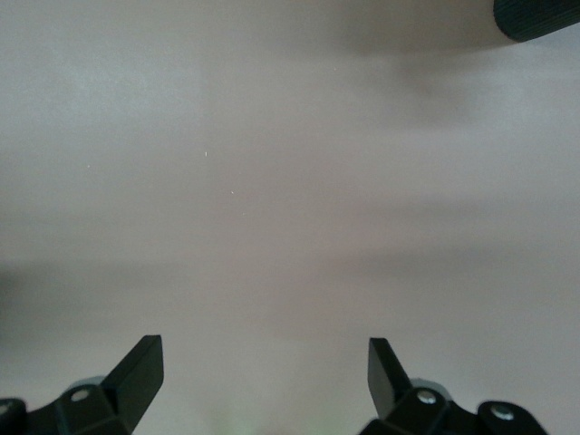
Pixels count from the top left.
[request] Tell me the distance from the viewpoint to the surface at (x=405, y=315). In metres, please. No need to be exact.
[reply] 0.58 metres
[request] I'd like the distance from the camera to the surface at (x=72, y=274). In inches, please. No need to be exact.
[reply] 22 inches
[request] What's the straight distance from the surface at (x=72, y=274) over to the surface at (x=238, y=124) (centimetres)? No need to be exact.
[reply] 36 centimetres
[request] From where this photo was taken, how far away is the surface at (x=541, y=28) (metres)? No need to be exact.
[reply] 0.43 metres
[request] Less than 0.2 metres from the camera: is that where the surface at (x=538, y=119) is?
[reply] no
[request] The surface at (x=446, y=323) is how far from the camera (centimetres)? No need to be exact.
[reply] 59 centimetres
